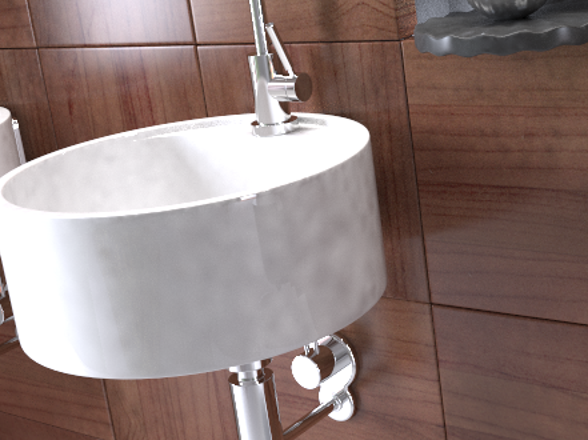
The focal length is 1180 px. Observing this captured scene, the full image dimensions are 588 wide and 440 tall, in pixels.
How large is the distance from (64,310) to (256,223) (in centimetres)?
21

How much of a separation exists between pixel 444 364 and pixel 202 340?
40 centimetres

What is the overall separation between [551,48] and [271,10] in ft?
1.37

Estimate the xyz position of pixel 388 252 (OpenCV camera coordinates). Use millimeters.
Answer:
(114, 39, 1425)

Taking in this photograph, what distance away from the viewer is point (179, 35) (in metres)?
1.53

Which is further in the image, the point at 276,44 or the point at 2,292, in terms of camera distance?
the point at 2,292

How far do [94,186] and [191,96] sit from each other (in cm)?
19

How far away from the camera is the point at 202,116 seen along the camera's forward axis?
1551mm

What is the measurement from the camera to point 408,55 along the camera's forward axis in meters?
1.32

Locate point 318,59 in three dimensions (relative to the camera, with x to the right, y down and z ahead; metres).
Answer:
(0.03, -0.19, 1.40)

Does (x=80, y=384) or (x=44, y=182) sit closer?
(x=44, y=182)

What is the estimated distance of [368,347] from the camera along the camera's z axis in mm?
1494

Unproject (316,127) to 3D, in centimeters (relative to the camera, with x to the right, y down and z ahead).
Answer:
(3, -11, 140)

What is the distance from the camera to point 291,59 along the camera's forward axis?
4.68 ft

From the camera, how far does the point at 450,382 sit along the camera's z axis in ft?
4.69

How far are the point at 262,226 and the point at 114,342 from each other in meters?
0.18

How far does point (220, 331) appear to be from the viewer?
3.73 ft

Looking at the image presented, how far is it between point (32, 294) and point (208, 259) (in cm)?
20

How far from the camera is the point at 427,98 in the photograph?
4.33ft

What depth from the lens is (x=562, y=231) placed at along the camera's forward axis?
49.8 inches

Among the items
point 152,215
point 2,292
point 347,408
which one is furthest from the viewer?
point 2,292

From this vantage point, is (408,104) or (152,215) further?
(408,104)

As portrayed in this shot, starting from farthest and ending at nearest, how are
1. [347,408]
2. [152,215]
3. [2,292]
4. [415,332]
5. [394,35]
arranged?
[2,292] → [347,408] → [415,332] → [394,35] → [152,215]
